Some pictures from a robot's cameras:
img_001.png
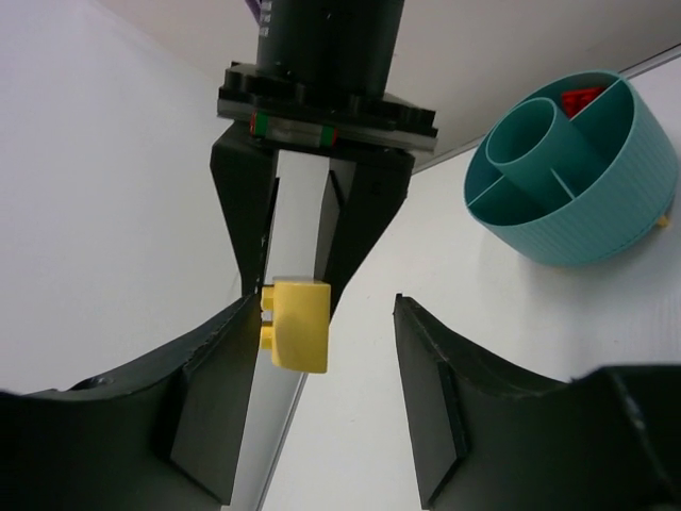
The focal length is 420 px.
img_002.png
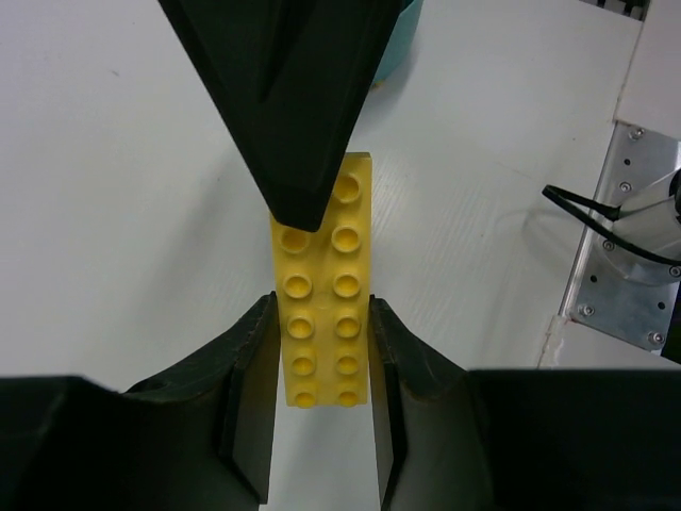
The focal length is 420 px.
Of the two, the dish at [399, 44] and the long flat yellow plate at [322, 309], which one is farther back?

the dish

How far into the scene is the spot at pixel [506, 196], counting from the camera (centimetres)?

about 38.8 centimetres

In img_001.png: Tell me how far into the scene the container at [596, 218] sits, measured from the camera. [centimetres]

about 30.0 centimetres

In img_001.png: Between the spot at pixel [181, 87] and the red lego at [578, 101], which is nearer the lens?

the red lego at [578, 101]

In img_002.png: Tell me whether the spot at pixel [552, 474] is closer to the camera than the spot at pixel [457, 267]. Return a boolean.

true

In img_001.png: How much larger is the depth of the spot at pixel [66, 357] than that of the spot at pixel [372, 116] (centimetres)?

about 40.0 centimetres

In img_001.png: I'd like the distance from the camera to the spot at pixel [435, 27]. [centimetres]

about 51.9 centimetres

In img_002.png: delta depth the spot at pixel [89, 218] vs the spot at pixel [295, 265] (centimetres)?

about 24.8 centimetres

